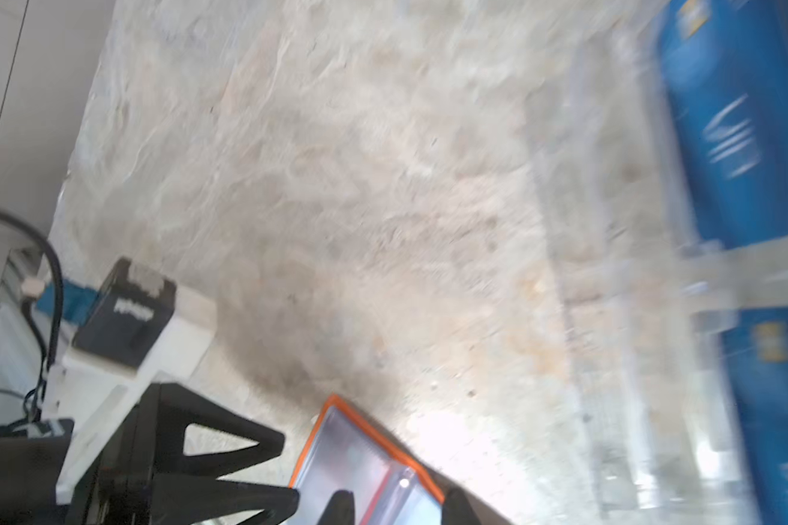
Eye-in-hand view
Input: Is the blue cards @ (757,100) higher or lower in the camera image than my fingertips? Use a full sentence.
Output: In the camera image, the blue cards @ (757,100) appears higher than the fingertips.
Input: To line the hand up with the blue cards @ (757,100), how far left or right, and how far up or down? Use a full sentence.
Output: For the TCP to aim directly at the blue cards @ (757,100), the required in-plane correction is 11.2 centimeters right and 7.9 centimeters up.
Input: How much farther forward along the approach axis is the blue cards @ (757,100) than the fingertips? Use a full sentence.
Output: Counting only the direction the gripper points, the blue cards @ (757,100) are ahead of the jaw tips by 6.8 centimeters.
